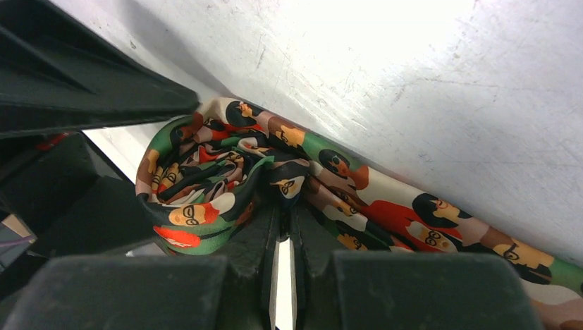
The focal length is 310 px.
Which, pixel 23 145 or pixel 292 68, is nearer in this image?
pixel 292 68

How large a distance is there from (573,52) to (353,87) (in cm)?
5.2

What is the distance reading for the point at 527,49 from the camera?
6.5 cm

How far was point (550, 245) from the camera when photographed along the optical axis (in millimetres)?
87

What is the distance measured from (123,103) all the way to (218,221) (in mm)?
59

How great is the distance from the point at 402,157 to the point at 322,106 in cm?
3.3

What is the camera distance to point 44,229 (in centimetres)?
17.0

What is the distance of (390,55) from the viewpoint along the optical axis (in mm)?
84

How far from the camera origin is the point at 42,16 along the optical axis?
125 mm

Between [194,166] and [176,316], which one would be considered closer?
[176,316]

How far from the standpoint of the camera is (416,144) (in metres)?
0.096

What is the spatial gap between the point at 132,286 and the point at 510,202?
0.098m

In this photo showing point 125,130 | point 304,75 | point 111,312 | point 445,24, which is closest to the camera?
point 111,312

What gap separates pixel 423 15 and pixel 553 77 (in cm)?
3.1

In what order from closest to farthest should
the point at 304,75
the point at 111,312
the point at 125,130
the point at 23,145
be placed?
the point at 111,312 → the point at 304,75 → the point at 23,145 → the point at 125,130

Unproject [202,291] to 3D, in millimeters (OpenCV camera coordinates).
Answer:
(-10, 14, 34)

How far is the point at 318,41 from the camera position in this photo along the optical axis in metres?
0.096

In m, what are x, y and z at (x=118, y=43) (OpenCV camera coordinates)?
(-0.101, -0.071, 0.176)

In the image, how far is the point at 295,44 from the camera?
102mm

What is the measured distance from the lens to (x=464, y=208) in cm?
9.8

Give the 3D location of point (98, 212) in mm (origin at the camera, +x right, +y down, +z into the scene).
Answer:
(-116, 29, 182)

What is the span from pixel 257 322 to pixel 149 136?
0.665ft

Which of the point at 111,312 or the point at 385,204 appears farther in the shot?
the point at 385,204
